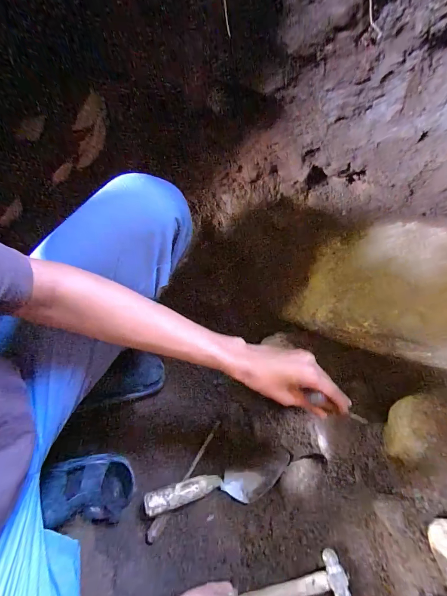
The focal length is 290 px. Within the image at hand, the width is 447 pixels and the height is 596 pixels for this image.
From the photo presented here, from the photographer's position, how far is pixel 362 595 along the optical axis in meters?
0.44

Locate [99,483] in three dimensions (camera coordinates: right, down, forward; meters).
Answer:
(-0.222, 0.332, 0.522)

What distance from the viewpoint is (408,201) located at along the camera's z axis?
19.96 inches

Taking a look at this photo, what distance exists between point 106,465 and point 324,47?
73.4cm

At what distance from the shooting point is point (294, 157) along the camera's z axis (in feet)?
1.71

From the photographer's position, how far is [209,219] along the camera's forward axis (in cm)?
59.2

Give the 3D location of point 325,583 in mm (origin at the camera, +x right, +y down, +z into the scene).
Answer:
(150, 422, 432)

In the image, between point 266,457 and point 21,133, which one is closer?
point 21,133

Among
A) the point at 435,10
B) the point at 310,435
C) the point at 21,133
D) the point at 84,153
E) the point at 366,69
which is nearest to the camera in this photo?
the point at 435,10

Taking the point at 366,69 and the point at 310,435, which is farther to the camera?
the point at 310,435

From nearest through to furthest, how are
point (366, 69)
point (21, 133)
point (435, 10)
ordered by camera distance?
point (435, 10) < point (366, 69) < point (21, 133)

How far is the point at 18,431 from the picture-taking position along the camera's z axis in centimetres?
31.9

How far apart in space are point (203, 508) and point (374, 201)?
2.144 ft

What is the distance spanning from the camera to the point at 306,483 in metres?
0.52

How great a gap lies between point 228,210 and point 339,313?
0.29m

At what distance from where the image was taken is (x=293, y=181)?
0.55m

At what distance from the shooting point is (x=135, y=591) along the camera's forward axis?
1.622ft

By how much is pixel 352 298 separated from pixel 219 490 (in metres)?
0.43

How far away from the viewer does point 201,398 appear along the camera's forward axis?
25.12 inches

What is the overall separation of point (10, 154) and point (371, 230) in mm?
592

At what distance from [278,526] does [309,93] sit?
0.70 metres

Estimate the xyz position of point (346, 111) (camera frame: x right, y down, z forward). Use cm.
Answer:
(17.7, -26.9, 42.2)

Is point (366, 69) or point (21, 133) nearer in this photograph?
point (366, 69)
